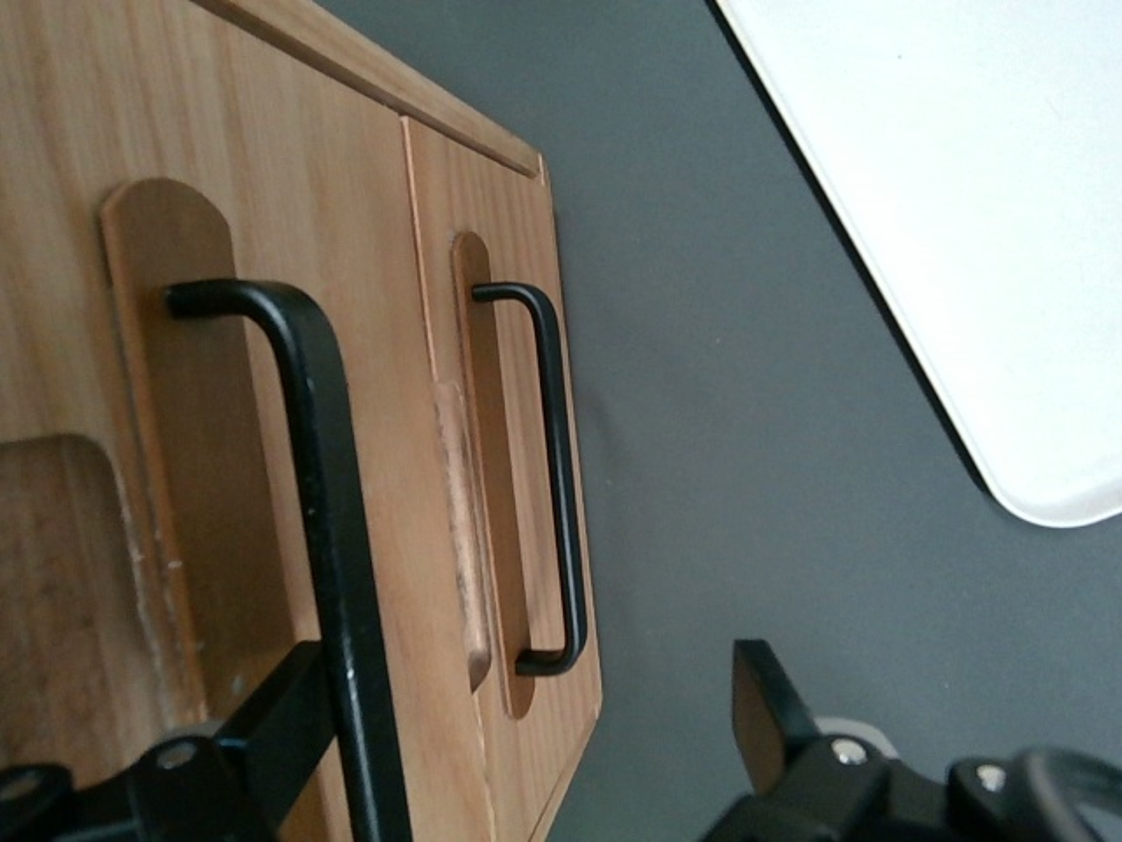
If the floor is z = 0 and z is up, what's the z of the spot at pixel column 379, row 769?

Approximately 11.5 inches

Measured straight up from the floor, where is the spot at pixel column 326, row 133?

Approximately 8.6 inches

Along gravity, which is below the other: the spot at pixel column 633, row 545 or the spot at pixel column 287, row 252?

The spot at pixel column 633, row 545

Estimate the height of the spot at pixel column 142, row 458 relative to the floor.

Approximately 11.8 inches

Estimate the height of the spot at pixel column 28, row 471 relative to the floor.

Approximately 12.6 inches

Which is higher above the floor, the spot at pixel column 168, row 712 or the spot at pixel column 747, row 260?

The spot at pixel column 168, row 712

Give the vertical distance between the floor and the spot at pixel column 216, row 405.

Approximately 11.0 inches

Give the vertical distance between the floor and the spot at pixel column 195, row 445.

Approximately 11.3 inches

